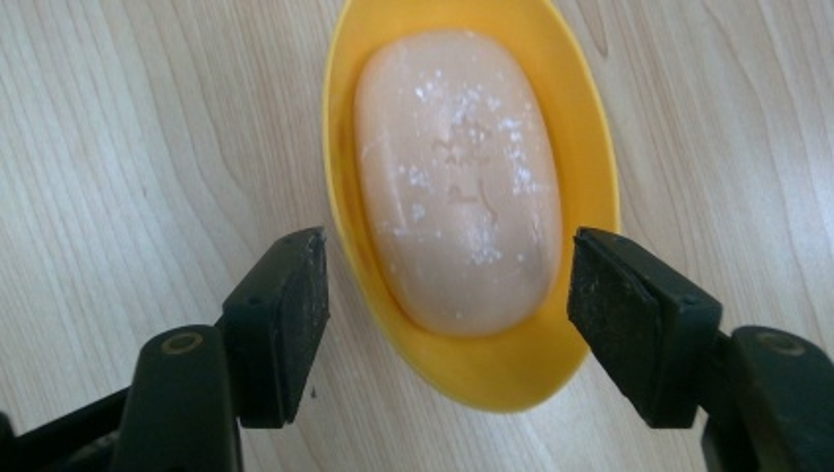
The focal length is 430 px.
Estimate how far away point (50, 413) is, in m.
0.16
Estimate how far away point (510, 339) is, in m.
0.13
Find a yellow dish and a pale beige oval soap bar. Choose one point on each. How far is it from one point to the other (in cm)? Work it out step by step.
Yellow dish: pixel (502, 370), depth ≈ 11.9 cm
Pale beige oval soap bar: pixel (453, 146), depth ≈ 11.7 cm
Difference across the image ≈ 6.3 cm
Depth difference = 11.9 − 11.7 = 0.2 cm
Straight-line distance = √(difference across the image² + depth difference²) = √(6.3² + 0.2²) = 6.3 cm
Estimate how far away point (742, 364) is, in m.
0.06
